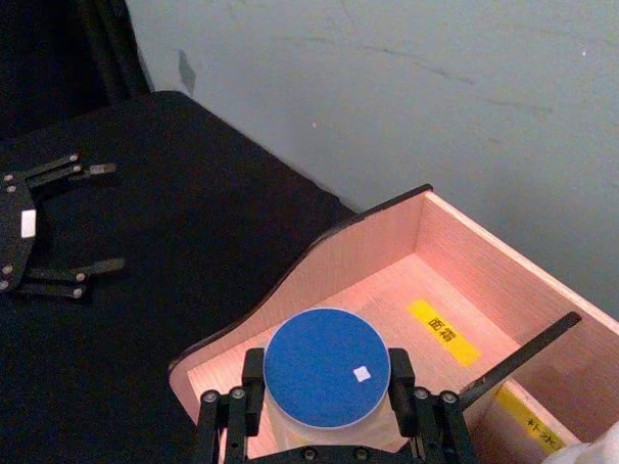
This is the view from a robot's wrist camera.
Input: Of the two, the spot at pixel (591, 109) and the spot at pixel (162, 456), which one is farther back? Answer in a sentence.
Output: The spot at pixel (162, 456) lies farther out.
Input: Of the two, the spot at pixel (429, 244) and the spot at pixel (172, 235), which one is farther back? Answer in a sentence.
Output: The spot at pixel (172, 235) lies farther out.
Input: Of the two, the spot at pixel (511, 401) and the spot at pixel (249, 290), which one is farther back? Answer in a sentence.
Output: The spot at pixel (249, 290) lies farther out.
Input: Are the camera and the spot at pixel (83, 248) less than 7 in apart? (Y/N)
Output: N
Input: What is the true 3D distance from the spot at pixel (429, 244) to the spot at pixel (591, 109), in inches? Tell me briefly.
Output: Around 4.6 in, point to point.
